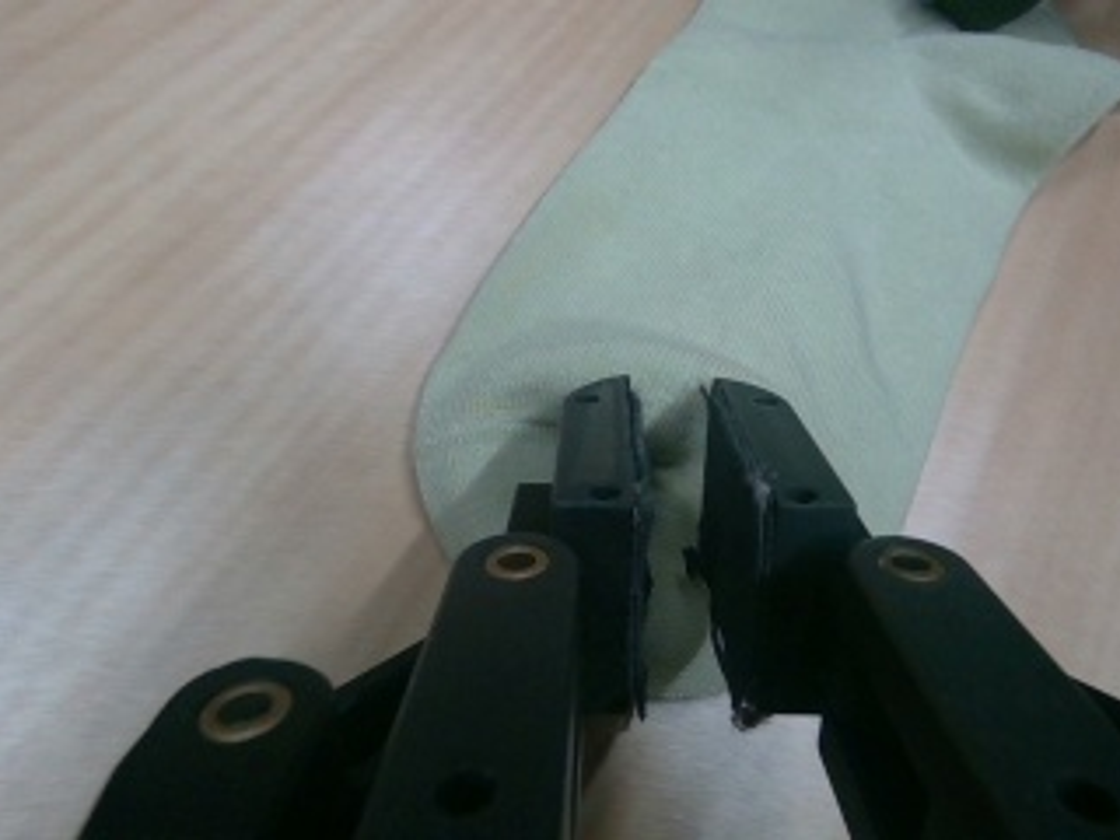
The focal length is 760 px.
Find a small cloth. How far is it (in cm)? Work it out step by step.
Position in the image: (761, 239)
Opposite edges: (567, 168), (939, 411)
Size in the image = √((939 − 567)² + (411 − 168)²) = 444 px
Real size ≈ 7.5 cm
Distance = focal length × real size / size in the image = 760 × 7.5 / 444 = 12.8 cm
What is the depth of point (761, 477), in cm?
7.7
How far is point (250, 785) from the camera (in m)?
0.051
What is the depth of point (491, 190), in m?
0.130
